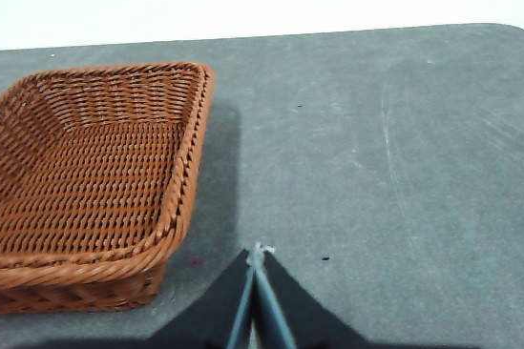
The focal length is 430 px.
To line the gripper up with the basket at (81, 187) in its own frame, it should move 5.8 inches left and 2.6 inches down.
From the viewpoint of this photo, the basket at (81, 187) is 14.0 inches away.
